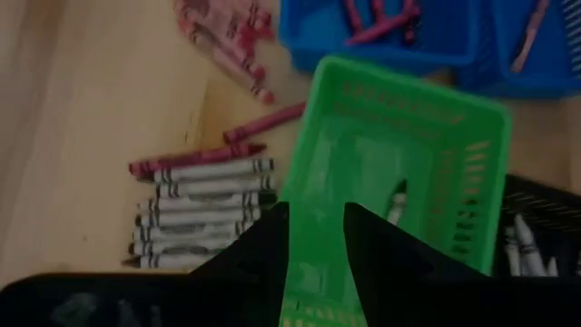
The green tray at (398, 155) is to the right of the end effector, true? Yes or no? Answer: Yes
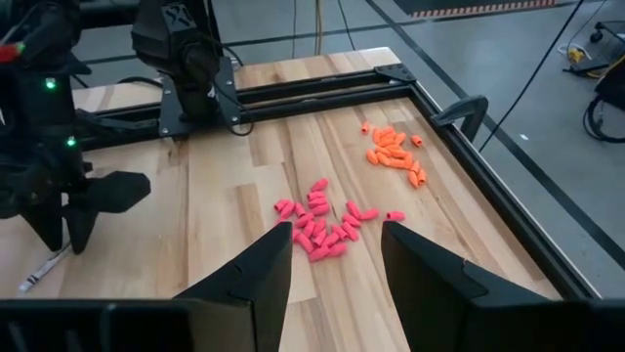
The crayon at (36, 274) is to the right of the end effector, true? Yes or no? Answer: No
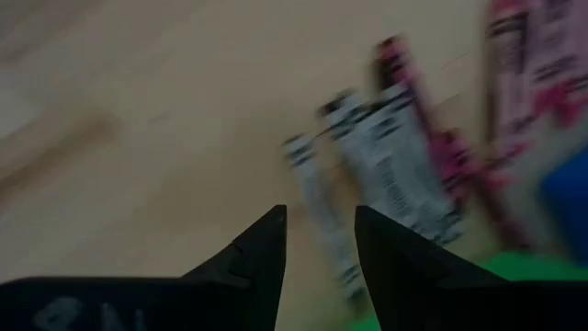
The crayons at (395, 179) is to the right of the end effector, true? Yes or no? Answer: Yes
